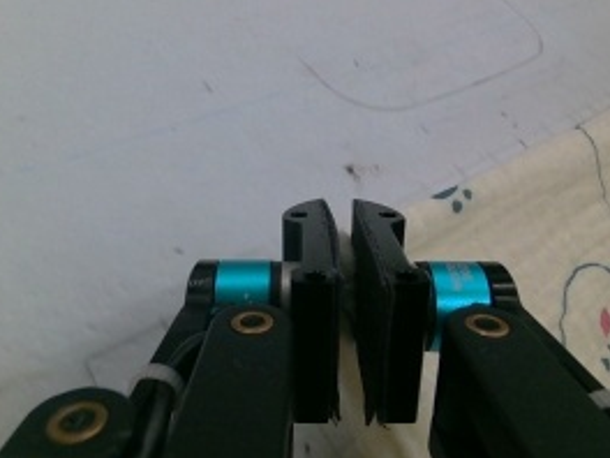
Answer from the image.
* **the white mat at [88, 82] to the spot at [229, 311] straight line:** 4.7in
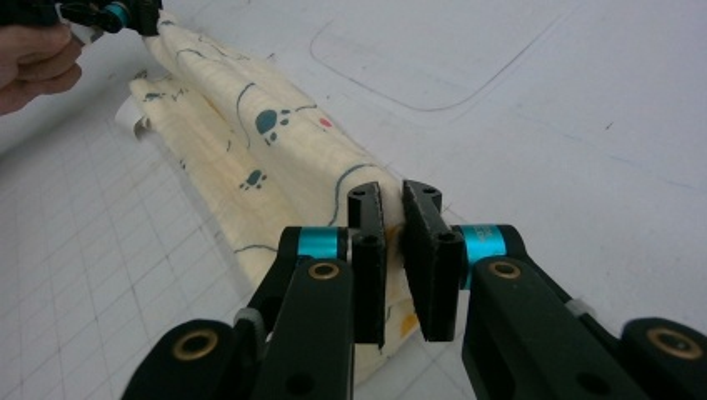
* **the cloth at [275, 150] to the spot at [104, 20] straight line:** 7.4in
